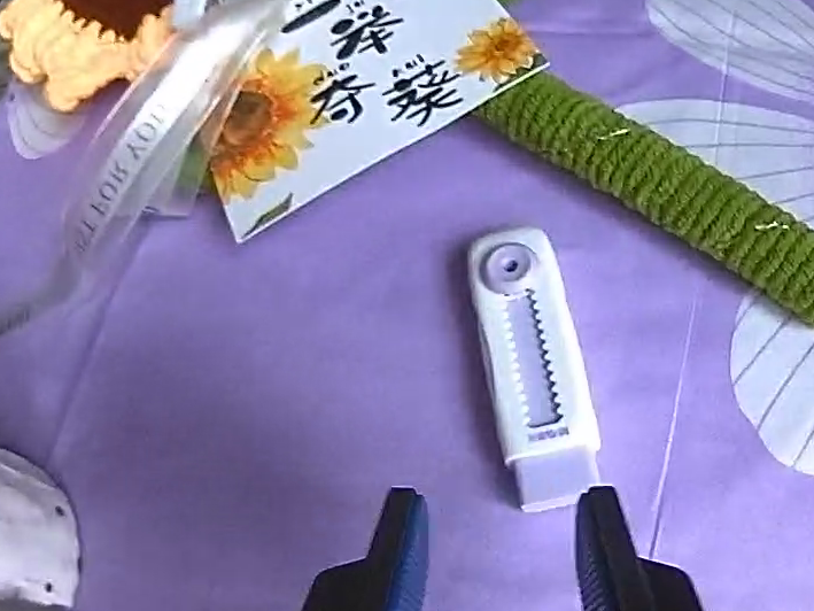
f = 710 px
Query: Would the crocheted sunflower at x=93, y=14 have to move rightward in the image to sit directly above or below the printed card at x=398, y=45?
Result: yes
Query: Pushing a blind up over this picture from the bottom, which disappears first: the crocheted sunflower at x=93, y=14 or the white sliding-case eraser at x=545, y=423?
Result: the white sliding-case eraser
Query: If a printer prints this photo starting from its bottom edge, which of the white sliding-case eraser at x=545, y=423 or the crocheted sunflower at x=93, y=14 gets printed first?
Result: the white sliding-case eraser
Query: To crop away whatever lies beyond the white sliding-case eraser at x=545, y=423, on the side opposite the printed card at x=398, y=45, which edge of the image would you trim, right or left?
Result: right
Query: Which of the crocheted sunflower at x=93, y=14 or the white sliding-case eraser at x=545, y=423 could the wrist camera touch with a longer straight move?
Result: the crocheted sunflower
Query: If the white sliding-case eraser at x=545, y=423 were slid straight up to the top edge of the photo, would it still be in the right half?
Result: yes
